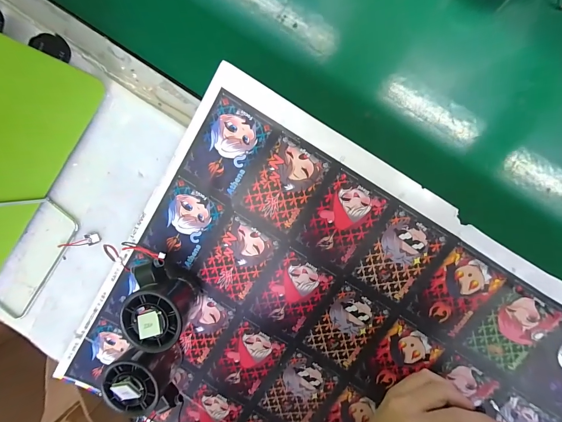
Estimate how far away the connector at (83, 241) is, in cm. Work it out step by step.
Edges: (57, 247), (100, 236)
True size: about 4.8 cm
Apparent size = sqrt((100 - 57)^2 + (247 - 236)^2) = 44 px
Focal length: about 280 px
Depth = focal length * true size / apparent size = 280 * 4.8 / 44 = 30.5 cm
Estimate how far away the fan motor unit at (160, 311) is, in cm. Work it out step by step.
Edges: (174, 263), (137, 348)
True size: about 9.0 cm
Apparent size = sqrt((174 - 137)^2 + (348 - 263)^2) = 93 px
Depth = focal length * true size / apparent size = 280 * 9.0 / 93 = 27.1 cm
